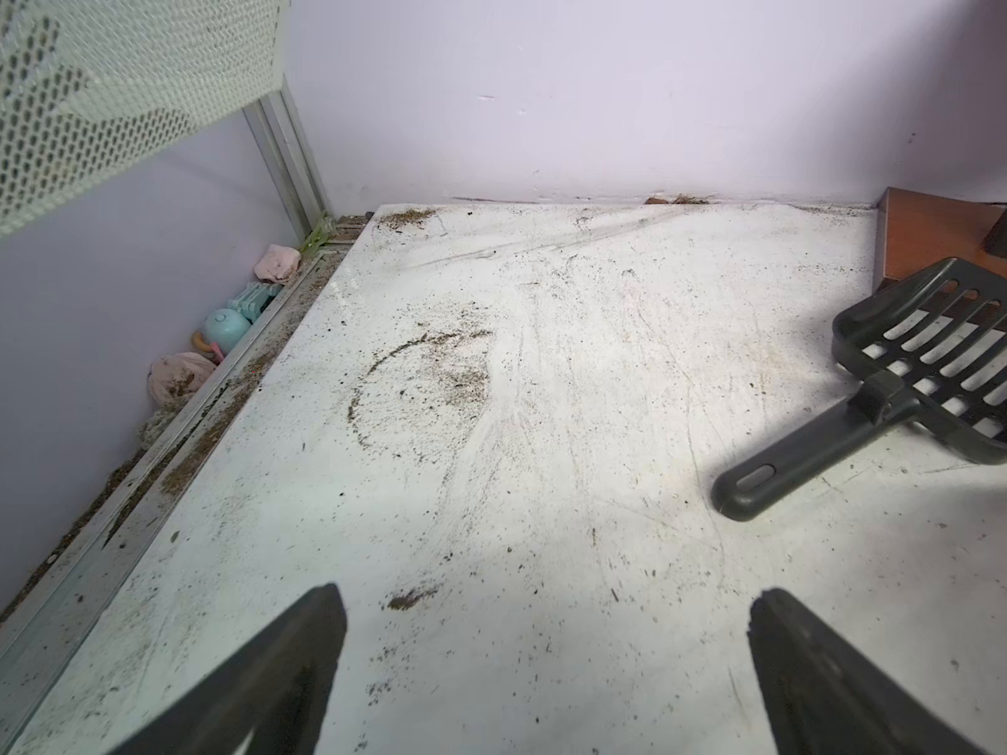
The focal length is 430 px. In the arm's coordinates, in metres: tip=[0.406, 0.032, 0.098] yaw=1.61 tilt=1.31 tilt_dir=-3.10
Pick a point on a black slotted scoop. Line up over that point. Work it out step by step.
Black slotted scoop: at (975, 360)
Spot straight below the gripper: (561, 710)
Offset right in the picture: about 0.241 m
Offset up in the picture: about 0.147 m
Picture right, in the arm's axes = (cos(yaw), sin(yaw)) = (cos(1.61), sin(1.61)) = (-0.039, 0.999)
Picture up, in the arm's axes = (-sin(yaw), cos(yaw)) = (-0.999, -0.039)
Move = offset right * picture right + offset up * picture up = 0.241 * (-0.039, 0.999) + 0.147 * (-0.999, -0.039) = (-0.156, 0.235) m
Target = tip + move = (0.406, 0.032) + (-0.156, 0.235) = (0.250, 0.267) m
Length of the move = sqrt((-0.156)^2 + 0.235^2) = 0.282 m
Already lined up (within 0.02 m)? 0.282 >= 0.02, so no
